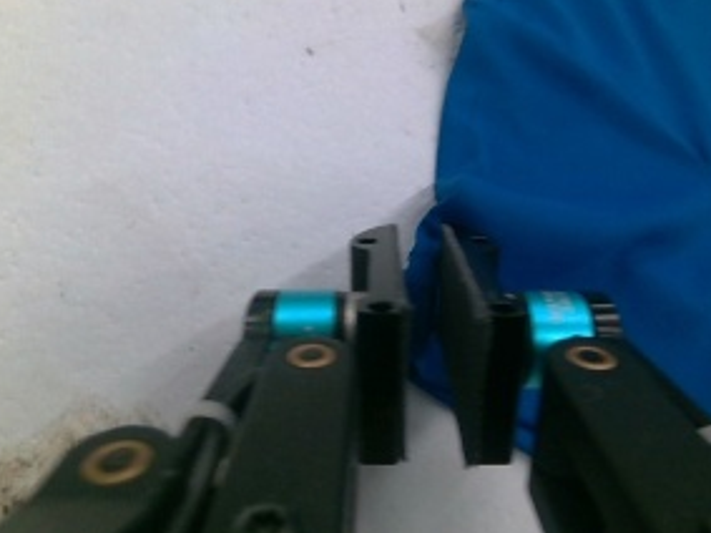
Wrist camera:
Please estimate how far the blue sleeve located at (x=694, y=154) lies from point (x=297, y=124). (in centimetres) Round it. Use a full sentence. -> Measured point to point, the blue sleeve located at (x=694, y=154) and point (x=297, y=124) are 12 cm apart.
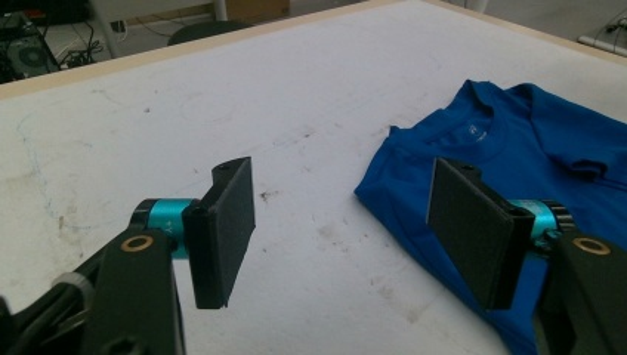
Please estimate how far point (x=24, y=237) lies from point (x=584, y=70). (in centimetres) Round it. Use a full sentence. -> Measured point to point, point (x=24, y=237) and point (x=584, y=70) are 59 cm apart.
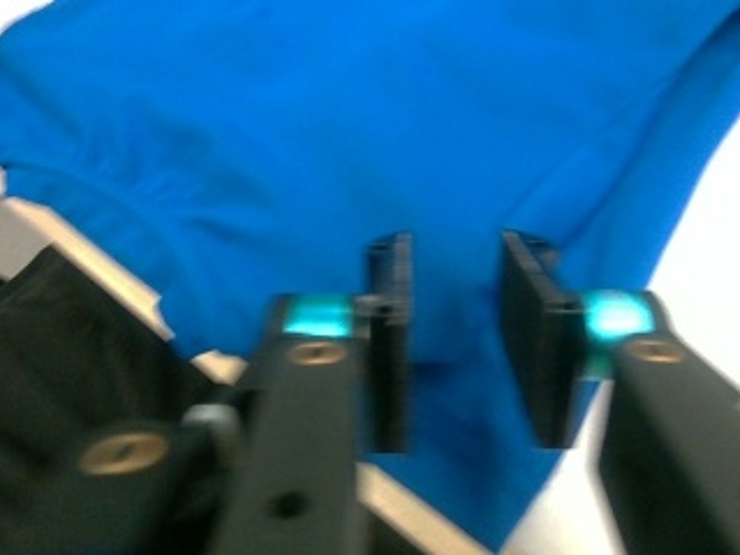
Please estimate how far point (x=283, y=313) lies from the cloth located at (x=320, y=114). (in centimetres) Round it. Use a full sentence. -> Measured point to point, point (x=283, y=313) and the cloth located at (x=320, y=114) are 13 cm apart.
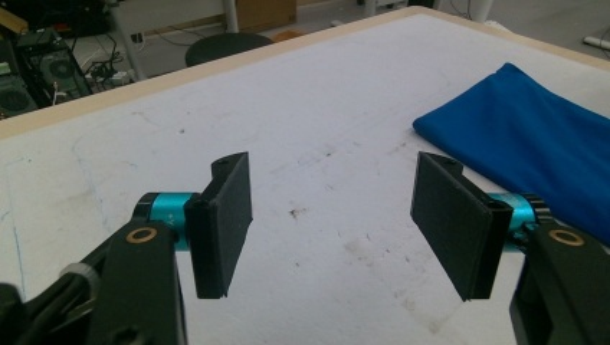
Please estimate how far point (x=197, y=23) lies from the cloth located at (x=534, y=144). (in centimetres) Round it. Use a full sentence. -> Measured point to point, point (x=197, y=23) and the cloth located at (x=534, y=144) are 246 cm apart.
